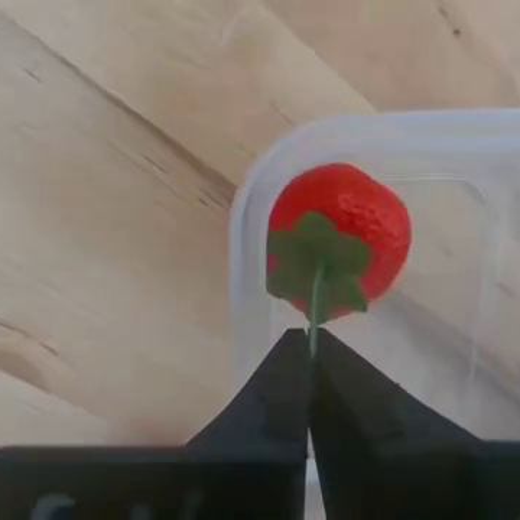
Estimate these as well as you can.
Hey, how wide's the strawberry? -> 1.6 inches
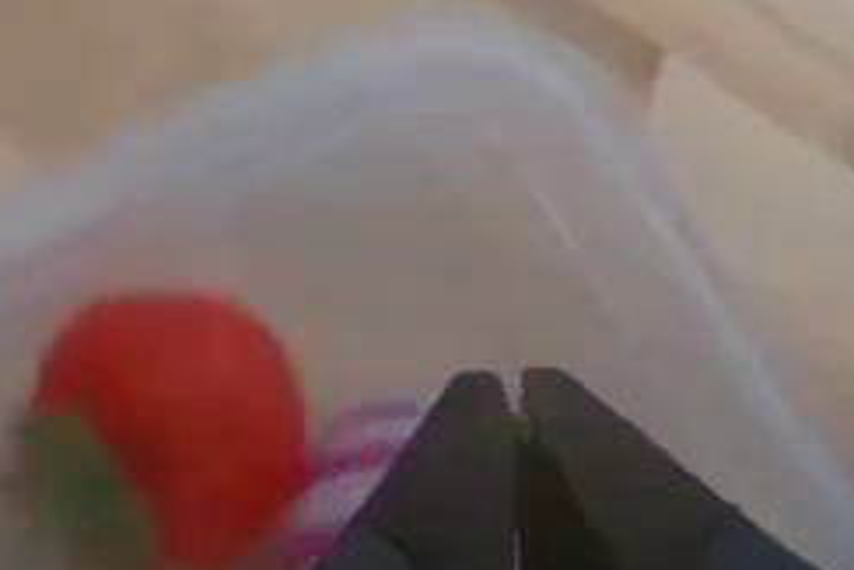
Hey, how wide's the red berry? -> 1.6 inches
